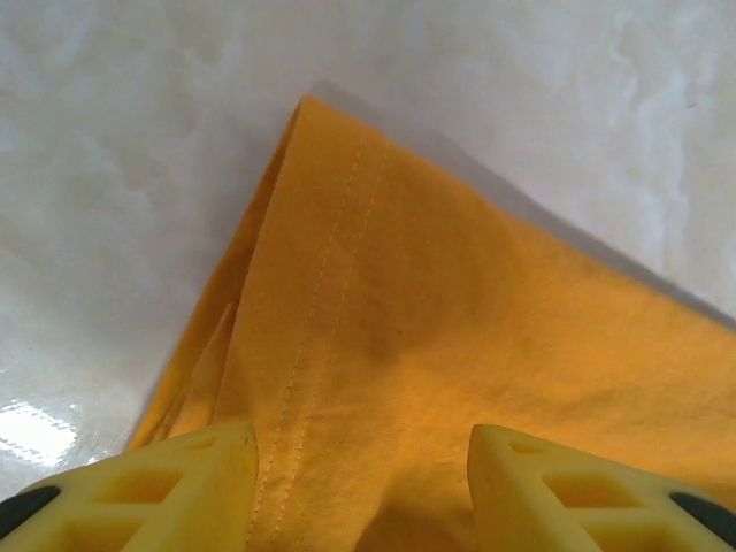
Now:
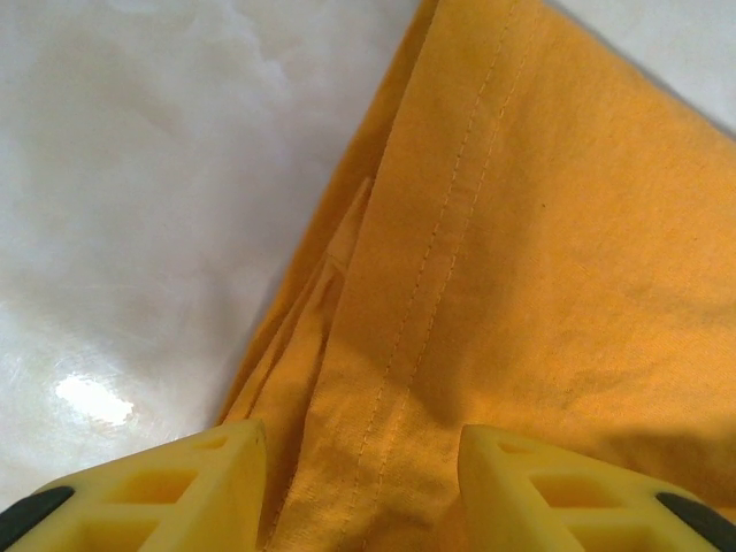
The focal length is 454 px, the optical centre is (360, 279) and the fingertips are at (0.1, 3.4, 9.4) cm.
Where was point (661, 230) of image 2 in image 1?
[515, 339]
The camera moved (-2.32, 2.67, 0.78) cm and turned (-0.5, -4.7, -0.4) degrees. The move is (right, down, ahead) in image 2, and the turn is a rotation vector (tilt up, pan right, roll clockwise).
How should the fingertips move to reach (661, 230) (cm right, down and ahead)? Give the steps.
Match in image 1: (515, 339)
Lens distortion: small
Without the rotation = (515, 339) rotated by (0.5, 4.7, 0.4) degrees = (557, 338)
Shift in y = 338 − 230 = 108 px
Pixels from centre = 338 − 279 = 59 px
Depth = (focal length × move down − pixels from centre × move ahead) / shift = (454 × 2.67 − 59 × 0.78) / 108 = (1212.18 − 46.02) / 108 = 1166.16 / 108 = 10.8 cm
Right of the camera = (x − centre x) × depth / focal length = (661 − 360) × 10.8 / 454 = 7.2 cm
Down from the camera = (y − centre y) × depth / focal length = (230 − 279) × 10.8 / 454 = -1.2 cm
From the fingertips = (right, down, depth) − fingertips = (7.2, -1.2, 10.8) − (0.1, 3.4, 9.4) = (7.1, -4.6, 1.4) cm
Between the fingers? no
